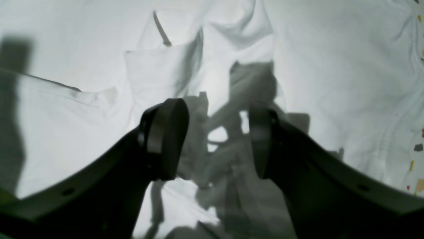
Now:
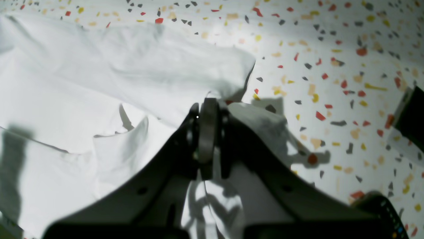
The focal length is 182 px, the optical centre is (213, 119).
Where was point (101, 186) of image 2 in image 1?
hidden
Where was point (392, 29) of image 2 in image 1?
out of view
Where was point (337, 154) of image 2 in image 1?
out of view
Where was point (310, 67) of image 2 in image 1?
out of view
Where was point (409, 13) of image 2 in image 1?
out of view
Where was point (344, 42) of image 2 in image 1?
out of view
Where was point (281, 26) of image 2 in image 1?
out of view
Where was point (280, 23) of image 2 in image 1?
out of view
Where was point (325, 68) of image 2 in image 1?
out of view
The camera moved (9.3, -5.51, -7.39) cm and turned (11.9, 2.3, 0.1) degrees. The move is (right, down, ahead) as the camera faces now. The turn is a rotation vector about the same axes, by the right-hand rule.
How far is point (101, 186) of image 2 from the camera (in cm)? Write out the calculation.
Match in image 1: hidden, so can't triangulate
Depth ≈ 24.8 cm
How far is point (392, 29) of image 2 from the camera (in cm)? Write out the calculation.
Match in image 1: out of view, so can't triangulate
Depth ≈ 27.5 cm
